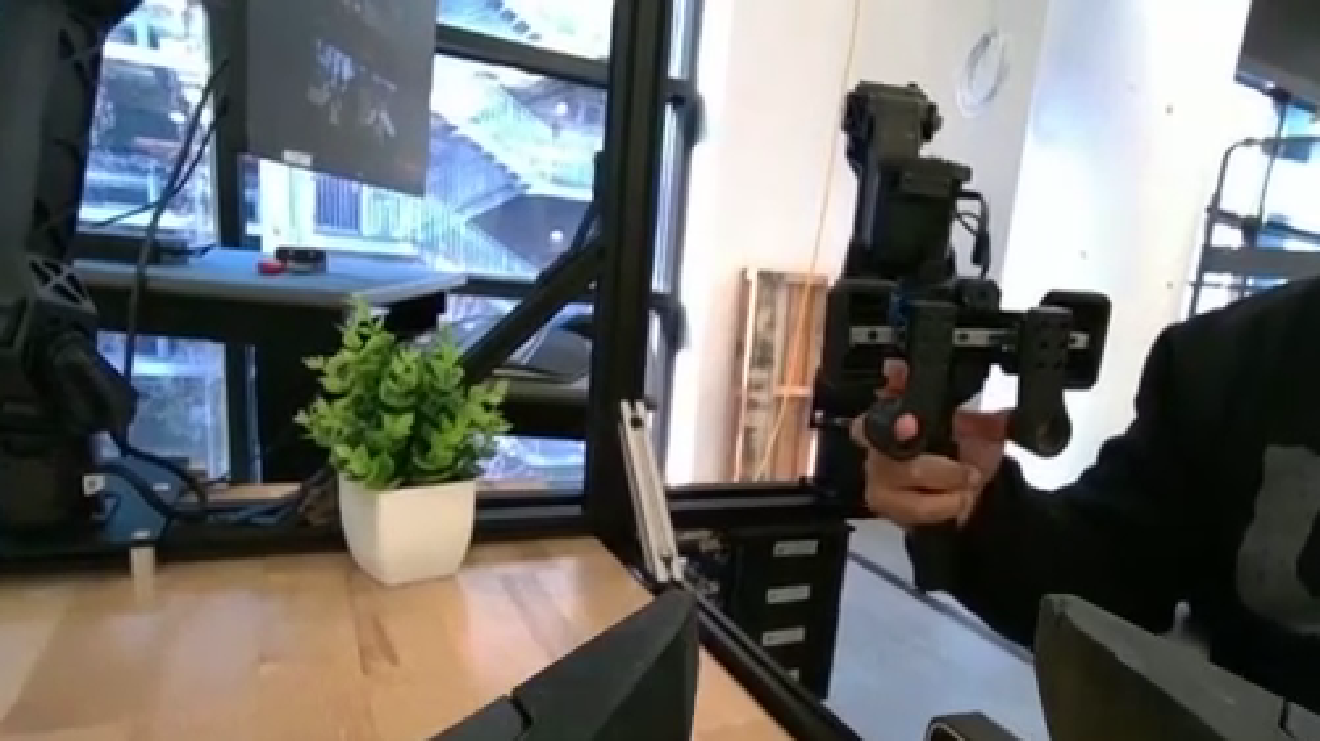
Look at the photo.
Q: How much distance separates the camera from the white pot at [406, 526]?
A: 54.2 centimetres
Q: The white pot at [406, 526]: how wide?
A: 7.9 centimetres
